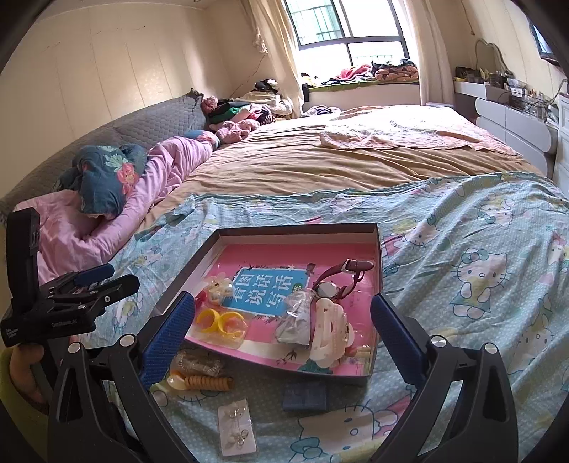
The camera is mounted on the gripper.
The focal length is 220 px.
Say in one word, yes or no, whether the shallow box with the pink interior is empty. No
Would you say the point at column 304, row 395 lies more than 0.13 m from where the camera is? Yes.
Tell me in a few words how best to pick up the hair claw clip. Grip it gently, avoiding its teeth.
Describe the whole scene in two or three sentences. A shallow, dark-rimmed box with a pink interior sits on a bed covered with a light blue patterned sheet, holding a few small items such as a watch and a hair claw clip. More small objects lie on the sheet in front of it, and black gripper parts are visible at the edges of the view. Behind are rumpled bedding, a pile of clothes and a bright window with curtains.
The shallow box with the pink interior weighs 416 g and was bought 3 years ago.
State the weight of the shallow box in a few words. 416 g
Please determine how far apart the point at column 304, row 395 and the maroon-strapped watch at column 335, row 281 are. Round it. ~0.16 m.
If you measured from the camera, would the maroon-strapped watch at column 335, row 281 or the point at column 337, row 233 be closer? The maroon-strapped watch at column 335, row 281.
